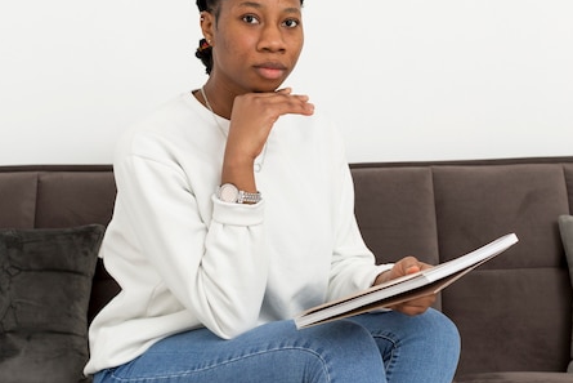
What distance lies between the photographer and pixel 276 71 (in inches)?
75.4

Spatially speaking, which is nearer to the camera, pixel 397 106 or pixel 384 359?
pixel 384 359

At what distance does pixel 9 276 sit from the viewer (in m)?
2.43

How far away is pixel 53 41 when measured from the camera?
2.96m

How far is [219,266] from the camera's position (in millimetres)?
1732

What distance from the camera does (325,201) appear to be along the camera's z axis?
203 centimetres

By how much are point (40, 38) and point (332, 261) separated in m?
1.31

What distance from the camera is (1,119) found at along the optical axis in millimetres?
2974

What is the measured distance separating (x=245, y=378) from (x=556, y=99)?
1.72 metres

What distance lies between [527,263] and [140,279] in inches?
44.7

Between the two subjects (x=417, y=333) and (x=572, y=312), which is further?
(x=572, y=312)

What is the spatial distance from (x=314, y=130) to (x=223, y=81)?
25 cm

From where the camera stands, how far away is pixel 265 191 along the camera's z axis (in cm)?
195

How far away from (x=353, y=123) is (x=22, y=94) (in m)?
0.94

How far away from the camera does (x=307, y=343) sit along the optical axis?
5.33 ft

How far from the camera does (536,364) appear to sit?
2580mm

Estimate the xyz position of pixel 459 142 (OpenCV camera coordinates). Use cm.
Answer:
(50, -14, 302)

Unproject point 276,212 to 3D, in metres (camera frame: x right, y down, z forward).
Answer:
(-0.02, 0.04, 1.94)

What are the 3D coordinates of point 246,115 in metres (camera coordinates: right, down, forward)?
(-0.07, -0.13, 1.84)

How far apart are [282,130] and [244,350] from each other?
54 cm
